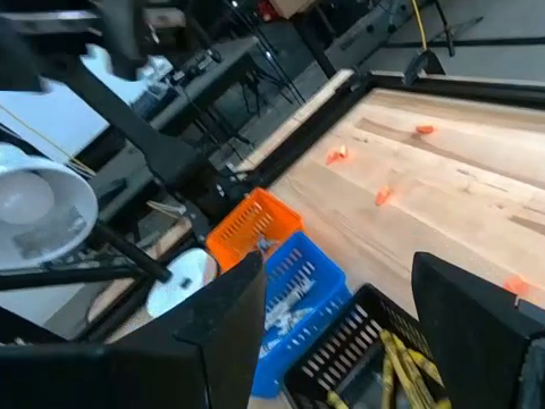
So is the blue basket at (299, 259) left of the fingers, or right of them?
left
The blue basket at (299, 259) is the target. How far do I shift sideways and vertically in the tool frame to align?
left 1.0 inches and down 6.2 inches
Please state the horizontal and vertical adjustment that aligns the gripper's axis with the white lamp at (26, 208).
left 13.1 inches and down 3.7 inches
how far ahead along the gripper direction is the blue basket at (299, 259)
11.3 inches
